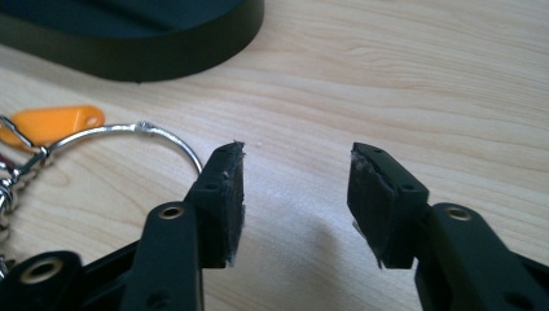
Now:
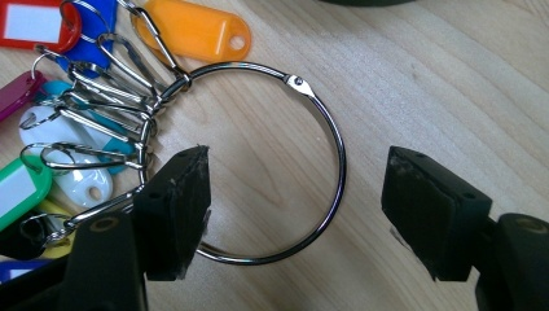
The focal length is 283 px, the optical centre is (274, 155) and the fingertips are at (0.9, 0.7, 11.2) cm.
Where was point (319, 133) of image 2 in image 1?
[175, 157]
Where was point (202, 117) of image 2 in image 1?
[65, 180]
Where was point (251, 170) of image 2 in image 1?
[118, 206]
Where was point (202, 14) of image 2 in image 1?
[59, 111]
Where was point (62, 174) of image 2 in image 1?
out of view
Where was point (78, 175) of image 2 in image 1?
out of view
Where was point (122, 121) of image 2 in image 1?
out of view
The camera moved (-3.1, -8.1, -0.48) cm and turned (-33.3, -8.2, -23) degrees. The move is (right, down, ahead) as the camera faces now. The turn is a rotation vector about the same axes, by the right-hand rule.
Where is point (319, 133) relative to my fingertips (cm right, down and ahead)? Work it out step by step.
Match in image 1: (175, 157)
Lens distortion: small
Corrected for the turn = (175, 157) rotated by (33.3, 8.2, 23) degrees = (247, -61)
Parallax in y = -61 − 133 = -194 px
Pixels from centre = -61 − 155 = -216 px
Depth = (focal length × move down − pixels from centre × move ahead) / parallax = (283 × (-8.1) − (-216) × (-0.48)) / (-194) = (-2292.3 − 103.68) / (-194) = -2395.98 / (-194) = 12.4 cm
Right of the camera = (x − centre x) × depth / focal length = (319 − 274) × 12.4 / 283 = 2.0 cm
Down from the camera = (y − centre y) × depth / focal length = (133 − 155) × 12.4 / 283 = -1.0 cm
Offset = (right, down, depth) − fingertips = (2.0, -1.0, 12.4) − (0.9, 0.7, 11.2) = (1.1, -1.7, 1.2) cm
Would the fingertips close on that exact spot? maybe
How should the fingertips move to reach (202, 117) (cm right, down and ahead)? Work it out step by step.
Match in image 1: (65, 180)
Lens distortion: small
Corrected for the turn = (65, 180) rotated by (33.3, 8.2, 23) degrees = (128, -79)
Parallax in y = -79 − 117 = -196 px
Pixels from centre = -79 − 155 = -234 px
Depth = (focal length × move down − pixels from centre × move ahead) / parallax = (283 × (-8.1) − (-234) × (-0.48)) / (-196) = (-2292.3 − 112.32) / (-196) = -2404.62 / (-196) = 12.3 cm
Right of the camera = (x − centre x) × depth / focal length = (202 − 274) × 12.3 / 283 = -3.1 cm
Down from the camera = (y − centre y) × depth / focal length = (117 − 155) × 12.3 / 283 = -1.7 cm
Offset = (right, down, depth) − fingertips = (-3.1, -1.7, 12.3) − (0.9, 0.7, 11.2) = (-4.0, -2.4, 1.1) cm
Would the fingertips close on that exact spot? no
